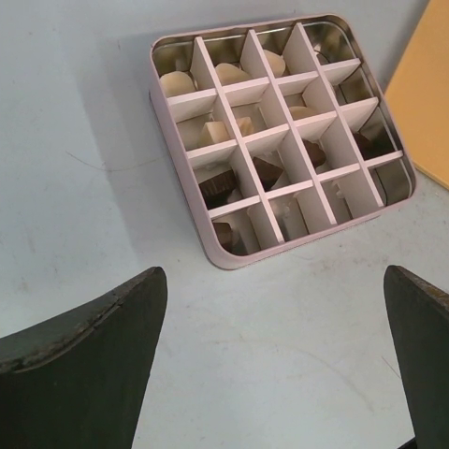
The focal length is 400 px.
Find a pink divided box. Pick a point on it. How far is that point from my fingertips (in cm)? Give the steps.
Where the fingertips would meet: at (273, 273), depth ≈ 14.9 cm
Pink divided box: at (314, 105), depth ≈ 36.4 cm
Ahead = object depth - fingertip depth = 36.4 - 14.9 = 21.5 cm
Right of the fingertips ≈ 3.3 cm
Down from the fingertips ≈ -12.7 cm
Total distance = √(ahead² + right² + down²) = √(21.5² + 3.3² + (-12.7)²) = 25.2 cm
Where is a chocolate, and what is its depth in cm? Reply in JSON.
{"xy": [218, 186], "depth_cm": 32.2}
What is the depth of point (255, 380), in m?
0.320
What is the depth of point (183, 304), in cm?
31.7
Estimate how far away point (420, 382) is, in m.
0.112
